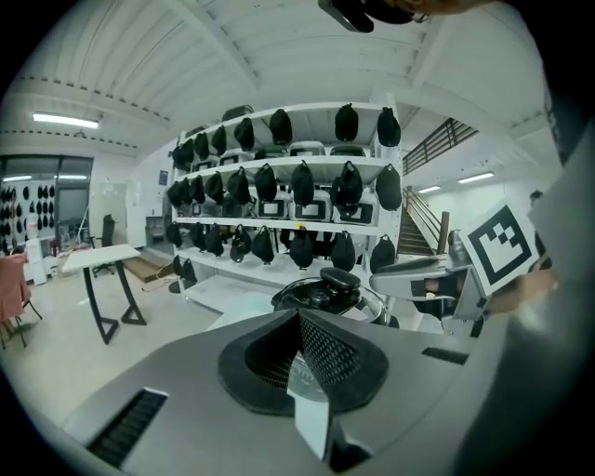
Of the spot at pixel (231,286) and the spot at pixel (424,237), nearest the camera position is the spot at pixel (231,286).
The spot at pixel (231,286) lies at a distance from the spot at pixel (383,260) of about 1648 millimetres.
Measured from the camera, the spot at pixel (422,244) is 3175 millimetres away.
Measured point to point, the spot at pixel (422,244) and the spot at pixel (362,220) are 3823 millimetres apart.
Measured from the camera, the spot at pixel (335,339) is 63 millimetres away.
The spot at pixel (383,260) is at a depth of 708 millimetres.
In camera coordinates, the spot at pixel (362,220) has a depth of 959 millimetres.
